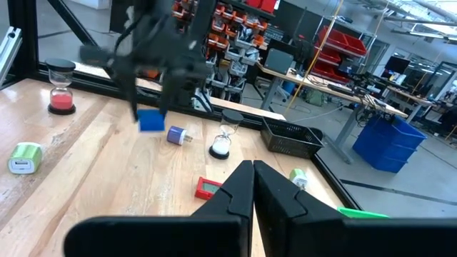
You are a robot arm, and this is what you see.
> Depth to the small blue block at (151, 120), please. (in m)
I'd say 0.310 meters.
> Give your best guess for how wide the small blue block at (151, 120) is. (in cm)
Roughly 3.2 centimeters.
